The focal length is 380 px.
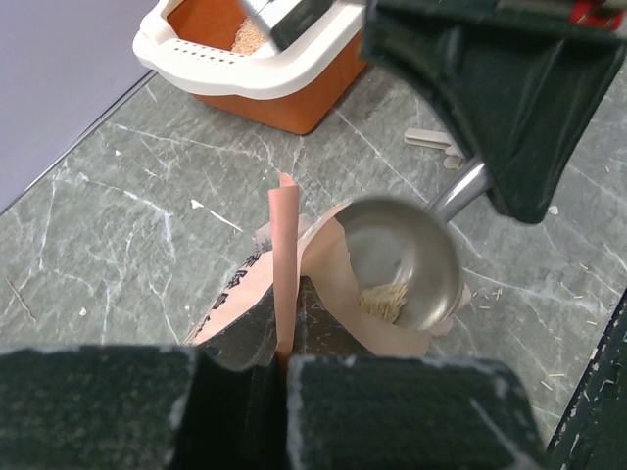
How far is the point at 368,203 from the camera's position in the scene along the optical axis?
191mm

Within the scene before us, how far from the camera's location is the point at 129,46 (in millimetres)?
651

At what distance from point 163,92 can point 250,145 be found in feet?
0.77

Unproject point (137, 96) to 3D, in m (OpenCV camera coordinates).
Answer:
(-0.293, -0.237, 0.639)

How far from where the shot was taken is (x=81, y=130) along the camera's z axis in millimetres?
640

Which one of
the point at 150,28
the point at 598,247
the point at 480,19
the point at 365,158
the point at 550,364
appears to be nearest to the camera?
the point at 480,19

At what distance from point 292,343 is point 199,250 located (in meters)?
0.37

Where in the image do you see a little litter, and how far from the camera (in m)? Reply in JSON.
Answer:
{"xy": [384, 303], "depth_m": 0.208}

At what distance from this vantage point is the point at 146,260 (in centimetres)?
45.0

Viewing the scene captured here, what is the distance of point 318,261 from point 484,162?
0.300 ft

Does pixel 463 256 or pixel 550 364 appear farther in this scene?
pixel 463 256

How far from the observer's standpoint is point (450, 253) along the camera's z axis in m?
0.19

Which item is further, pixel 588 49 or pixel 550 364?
pixel 550 364

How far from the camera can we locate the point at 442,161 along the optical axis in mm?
408

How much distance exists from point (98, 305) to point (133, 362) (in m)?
0.47

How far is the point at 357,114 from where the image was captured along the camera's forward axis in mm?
477

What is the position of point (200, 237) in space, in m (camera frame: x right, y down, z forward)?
(-0.130, 0.000, 0.446)

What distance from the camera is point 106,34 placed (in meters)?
0.61
